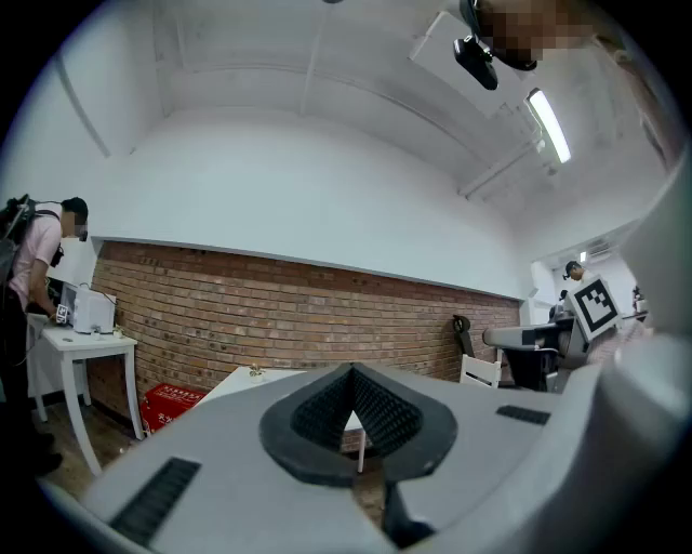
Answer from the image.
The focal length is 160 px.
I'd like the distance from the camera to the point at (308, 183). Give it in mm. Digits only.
1083
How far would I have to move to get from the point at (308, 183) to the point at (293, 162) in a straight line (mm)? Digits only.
250
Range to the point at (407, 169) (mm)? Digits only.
1529
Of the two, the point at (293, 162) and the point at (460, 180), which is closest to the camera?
point at (293, 162)
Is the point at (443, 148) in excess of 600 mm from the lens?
Yes.
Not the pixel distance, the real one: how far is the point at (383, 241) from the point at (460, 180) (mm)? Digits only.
2001
